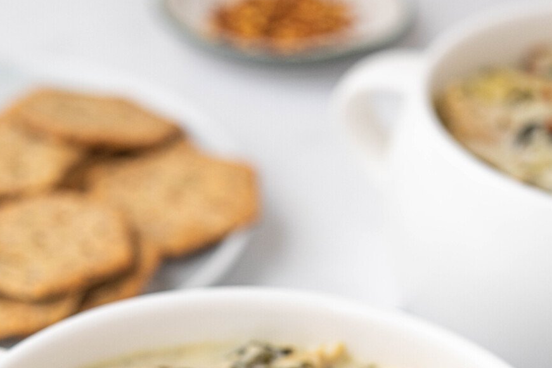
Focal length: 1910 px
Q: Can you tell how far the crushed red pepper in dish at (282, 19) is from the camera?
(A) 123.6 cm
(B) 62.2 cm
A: (B) 62.2 cm
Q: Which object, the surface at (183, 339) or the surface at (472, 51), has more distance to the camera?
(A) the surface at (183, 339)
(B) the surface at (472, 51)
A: (B) the surface at (472, 51)
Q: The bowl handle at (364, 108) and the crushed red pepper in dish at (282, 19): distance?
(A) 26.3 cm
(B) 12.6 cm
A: (B) 12.6 cm
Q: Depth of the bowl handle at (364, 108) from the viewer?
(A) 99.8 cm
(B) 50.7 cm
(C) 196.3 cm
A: (B) 50.7 cm
